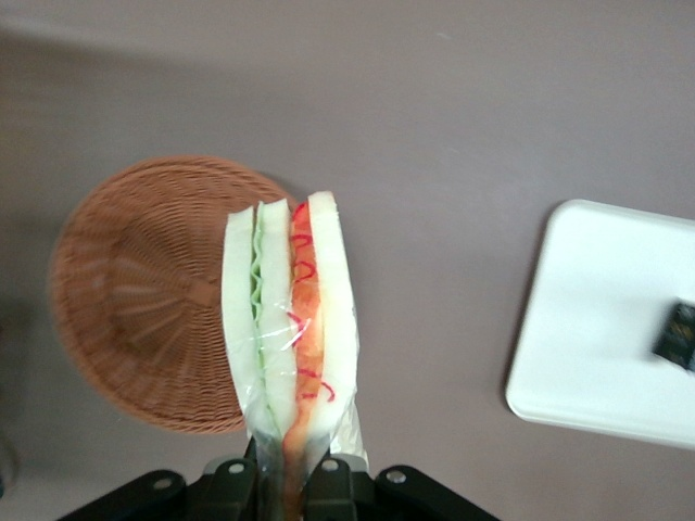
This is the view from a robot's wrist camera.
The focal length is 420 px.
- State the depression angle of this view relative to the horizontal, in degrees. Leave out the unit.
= 82
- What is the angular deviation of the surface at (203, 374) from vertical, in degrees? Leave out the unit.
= 88
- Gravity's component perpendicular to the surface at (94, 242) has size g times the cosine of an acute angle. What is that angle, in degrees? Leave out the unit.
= 59
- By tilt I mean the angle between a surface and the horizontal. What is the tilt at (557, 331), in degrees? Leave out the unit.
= 1
